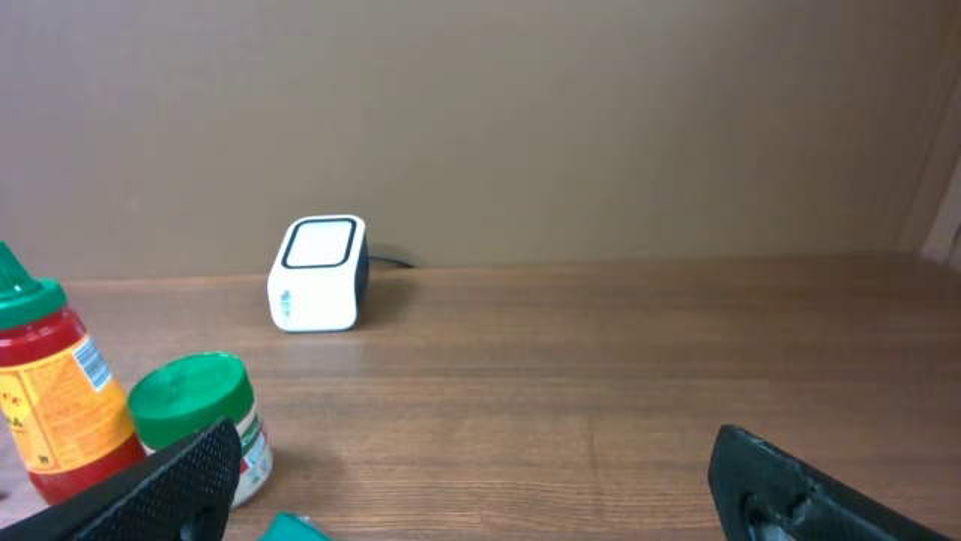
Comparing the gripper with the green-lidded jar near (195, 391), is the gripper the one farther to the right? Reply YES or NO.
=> YES
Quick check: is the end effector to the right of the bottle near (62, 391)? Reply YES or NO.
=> YES
